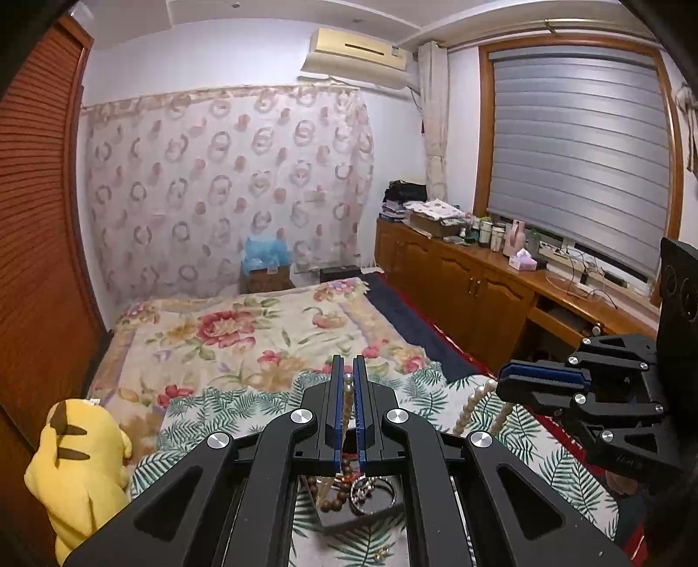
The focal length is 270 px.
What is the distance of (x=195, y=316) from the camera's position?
1.120 metres

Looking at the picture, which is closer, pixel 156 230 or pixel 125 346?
pixel 125 346

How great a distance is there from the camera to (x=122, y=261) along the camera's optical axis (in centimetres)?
146.8

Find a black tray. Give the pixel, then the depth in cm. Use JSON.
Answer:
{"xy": [384, 510], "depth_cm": 22.6}

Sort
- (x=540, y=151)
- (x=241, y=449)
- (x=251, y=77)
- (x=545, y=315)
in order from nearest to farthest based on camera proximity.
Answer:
1. (x=241, y=449)
2. (x=545, y=315)
3. (x=540, y=151)
4. (x=251, y=77)

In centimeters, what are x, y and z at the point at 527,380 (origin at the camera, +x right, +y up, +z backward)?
(9.3, -4.4, -11.3)

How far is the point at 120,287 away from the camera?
4.997ft

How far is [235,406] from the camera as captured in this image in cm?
67.2

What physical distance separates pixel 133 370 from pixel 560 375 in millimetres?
1098

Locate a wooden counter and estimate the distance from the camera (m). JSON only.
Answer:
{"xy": [502, 279], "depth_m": 1.294}

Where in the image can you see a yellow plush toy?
(83, 462)

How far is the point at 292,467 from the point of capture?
0.066 meters

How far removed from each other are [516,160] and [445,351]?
146.7 cm

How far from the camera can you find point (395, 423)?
74 millimetres

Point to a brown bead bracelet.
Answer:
[336,502]

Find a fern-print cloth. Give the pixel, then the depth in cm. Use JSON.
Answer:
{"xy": [436, 393], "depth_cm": 46.0}

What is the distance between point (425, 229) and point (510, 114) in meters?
1.140

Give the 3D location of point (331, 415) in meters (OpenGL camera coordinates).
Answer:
(-0.006, -0.039, -0.082)

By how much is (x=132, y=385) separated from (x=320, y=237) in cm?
174.8

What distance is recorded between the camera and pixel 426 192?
6.776ft

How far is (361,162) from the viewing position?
199.0 cm

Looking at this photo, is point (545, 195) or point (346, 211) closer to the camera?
point (545, 195)

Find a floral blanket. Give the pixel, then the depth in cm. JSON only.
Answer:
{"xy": [244, 332], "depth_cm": 107.6}
